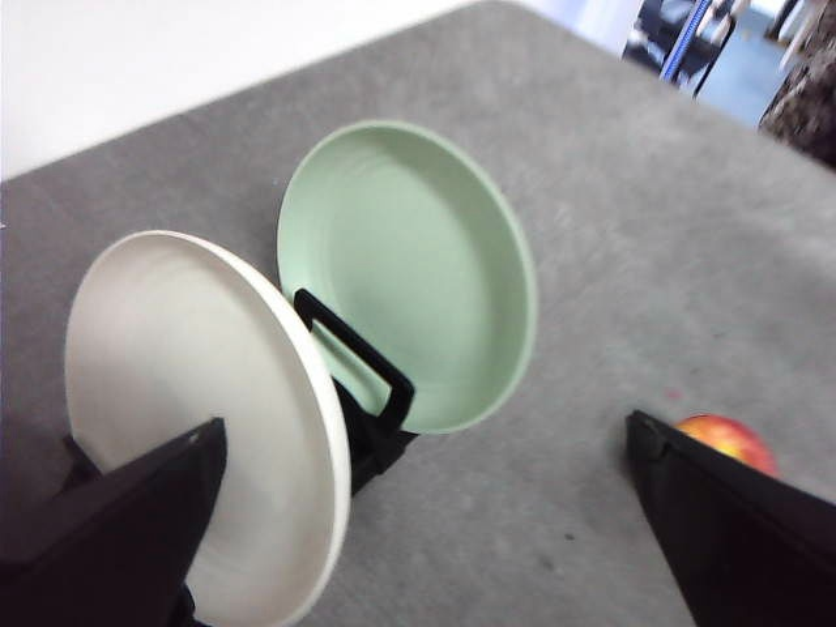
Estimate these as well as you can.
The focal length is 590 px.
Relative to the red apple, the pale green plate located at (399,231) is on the left in the image.
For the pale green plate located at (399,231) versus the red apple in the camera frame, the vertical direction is up.
